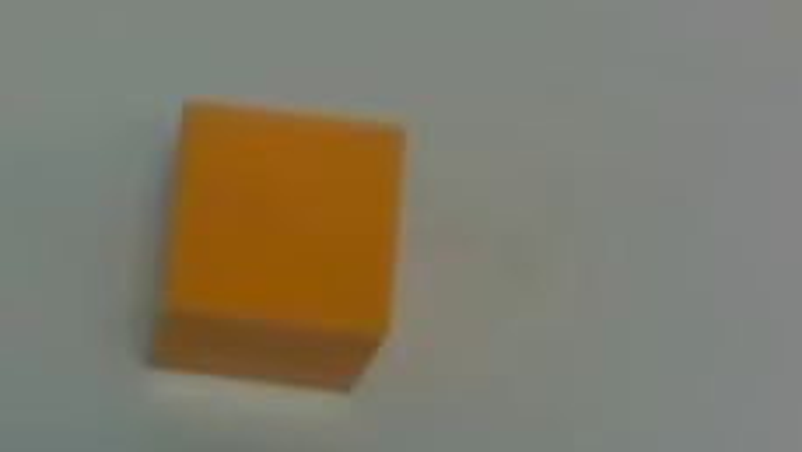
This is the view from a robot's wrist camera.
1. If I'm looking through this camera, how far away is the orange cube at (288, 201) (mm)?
370 millimetres.
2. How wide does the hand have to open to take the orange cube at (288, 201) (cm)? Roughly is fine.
4 centimetres.
